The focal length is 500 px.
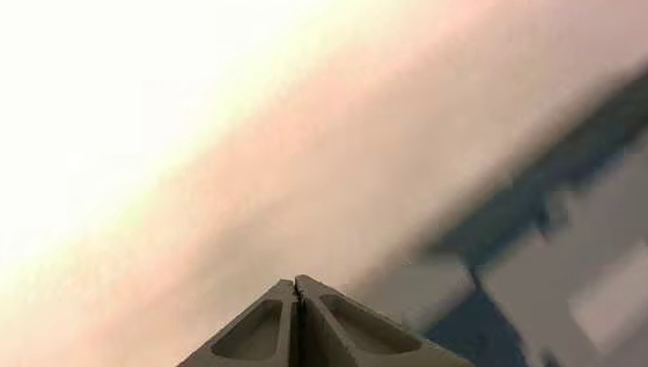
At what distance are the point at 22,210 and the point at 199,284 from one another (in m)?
0.12

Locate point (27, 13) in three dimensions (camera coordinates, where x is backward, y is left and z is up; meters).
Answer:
(-0.300, 0.187, 0.108)

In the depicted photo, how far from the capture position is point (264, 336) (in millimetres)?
97

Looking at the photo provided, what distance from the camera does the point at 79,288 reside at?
0.925 ft

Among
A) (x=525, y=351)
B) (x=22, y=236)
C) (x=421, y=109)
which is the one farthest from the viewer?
(x=421, y=109)

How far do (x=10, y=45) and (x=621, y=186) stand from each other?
346 millimetres

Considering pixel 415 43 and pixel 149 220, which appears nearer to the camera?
pixel 149 220

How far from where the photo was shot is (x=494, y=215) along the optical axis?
23.8 cm

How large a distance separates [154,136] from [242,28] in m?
0.09

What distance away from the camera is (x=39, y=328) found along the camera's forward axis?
27.5 cm

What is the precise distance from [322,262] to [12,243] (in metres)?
0.19

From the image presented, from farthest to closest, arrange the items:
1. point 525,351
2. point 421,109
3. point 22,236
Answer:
point 421,109, point 22,236, point 525,351

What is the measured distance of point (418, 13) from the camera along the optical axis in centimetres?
34.1

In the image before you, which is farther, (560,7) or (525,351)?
(560,7)

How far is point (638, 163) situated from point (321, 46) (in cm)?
18.3

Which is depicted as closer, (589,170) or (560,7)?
(589,170)

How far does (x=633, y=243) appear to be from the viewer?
9.66 inches

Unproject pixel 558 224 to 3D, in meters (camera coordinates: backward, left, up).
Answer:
(-0.241, -0.105, -0.019)

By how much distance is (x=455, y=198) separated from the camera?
32.6 cm

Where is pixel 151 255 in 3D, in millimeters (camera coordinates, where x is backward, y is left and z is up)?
(-292, 105, -43)

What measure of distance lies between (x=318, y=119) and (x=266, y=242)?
84 mm

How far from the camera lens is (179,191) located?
30.0 cm

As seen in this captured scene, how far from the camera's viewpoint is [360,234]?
0.31 meters
